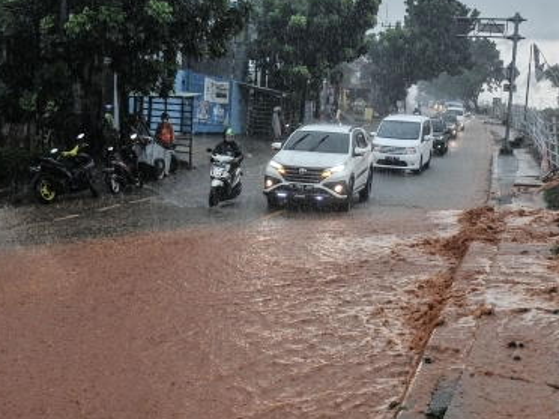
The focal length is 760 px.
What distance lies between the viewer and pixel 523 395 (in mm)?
5140

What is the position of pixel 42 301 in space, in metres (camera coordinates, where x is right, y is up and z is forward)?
(-2.36, -0.91, 7.51)

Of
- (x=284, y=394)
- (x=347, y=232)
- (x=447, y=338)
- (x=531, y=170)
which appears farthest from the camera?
(x=531, y=170)

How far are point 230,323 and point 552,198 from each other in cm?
1112

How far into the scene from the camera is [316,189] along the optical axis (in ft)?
45.6

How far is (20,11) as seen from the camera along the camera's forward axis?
655 inches

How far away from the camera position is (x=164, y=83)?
59.0ft

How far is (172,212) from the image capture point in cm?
1362

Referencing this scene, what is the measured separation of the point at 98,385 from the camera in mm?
5394

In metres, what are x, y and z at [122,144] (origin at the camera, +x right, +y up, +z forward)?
(-3.70, 1.52, 17.90)

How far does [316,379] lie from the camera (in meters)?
5.78

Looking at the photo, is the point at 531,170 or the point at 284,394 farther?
the point at 531,170

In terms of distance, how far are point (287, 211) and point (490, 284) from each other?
20.8ft

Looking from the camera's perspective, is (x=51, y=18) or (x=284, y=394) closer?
(x=284, y=394)

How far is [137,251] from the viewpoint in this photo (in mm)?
10042

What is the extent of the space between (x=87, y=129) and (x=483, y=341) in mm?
13303

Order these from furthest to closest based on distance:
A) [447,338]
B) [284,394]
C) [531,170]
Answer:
[531,170] → [447,338] → [284,394]

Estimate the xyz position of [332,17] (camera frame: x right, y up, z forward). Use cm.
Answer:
(239, 861, 3435)

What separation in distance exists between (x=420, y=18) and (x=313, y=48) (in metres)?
27.9

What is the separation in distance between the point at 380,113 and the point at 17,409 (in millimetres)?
61653

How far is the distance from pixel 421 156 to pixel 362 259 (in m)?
13.4

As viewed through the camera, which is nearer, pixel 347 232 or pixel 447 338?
pixel 447 338

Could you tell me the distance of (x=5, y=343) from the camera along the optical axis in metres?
6.22
